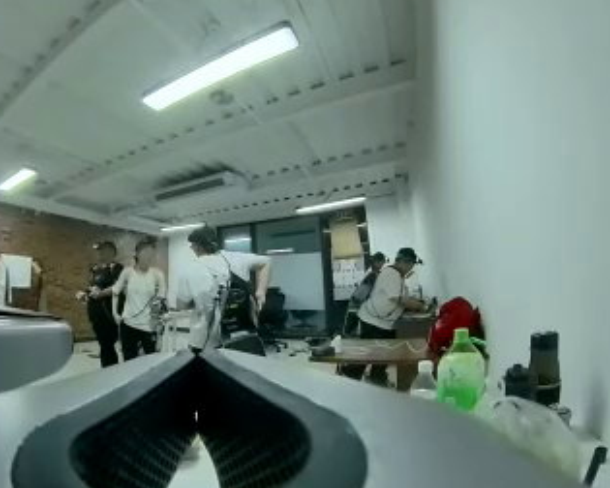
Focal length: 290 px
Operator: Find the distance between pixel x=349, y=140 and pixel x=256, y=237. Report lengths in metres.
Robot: 2.552 m
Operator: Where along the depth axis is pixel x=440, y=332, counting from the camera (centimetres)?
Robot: 177.5 cm
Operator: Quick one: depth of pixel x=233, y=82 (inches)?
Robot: 91.2 in
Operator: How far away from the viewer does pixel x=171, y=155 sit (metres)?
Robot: 3.096 m
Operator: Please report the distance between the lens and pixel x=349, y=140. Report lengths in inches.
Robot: 153.0 in
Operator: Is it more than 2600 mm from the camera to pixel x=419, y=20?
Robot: no
